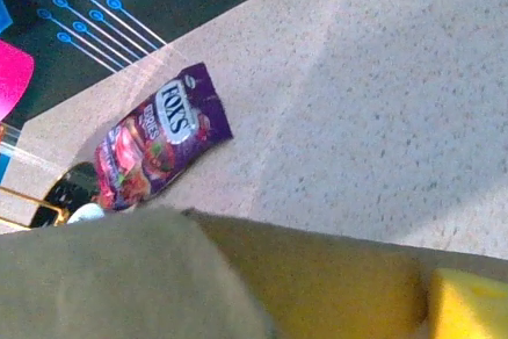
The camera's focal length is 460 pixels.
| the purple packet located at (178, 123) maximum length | 166 mm |
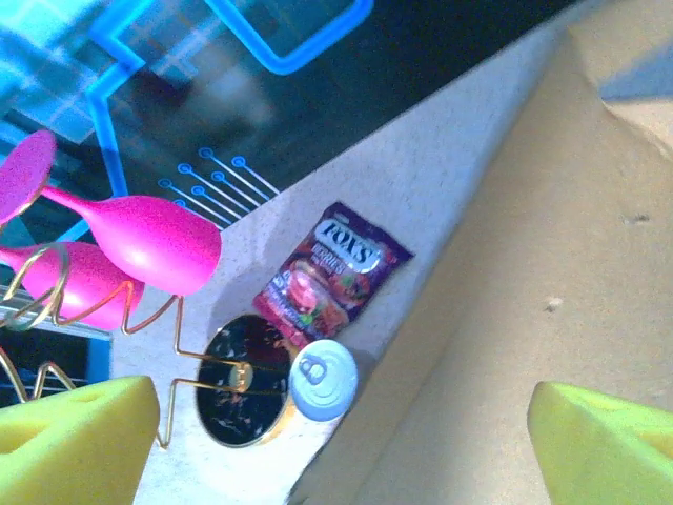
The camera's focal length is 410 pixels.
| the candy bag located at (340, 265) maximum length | 165 mm |
